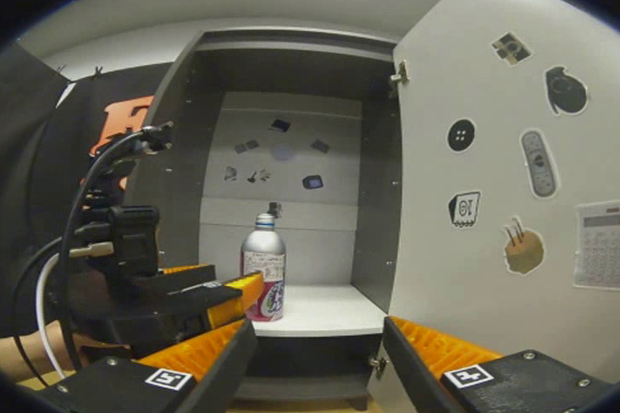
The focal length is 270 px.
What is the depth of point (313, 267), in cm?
66.6
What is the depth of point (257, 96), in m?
0.671
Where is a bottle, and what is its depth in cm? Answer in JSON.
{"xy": [264, 246], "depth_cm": 39.0}
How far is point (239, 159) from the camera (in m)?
0.651
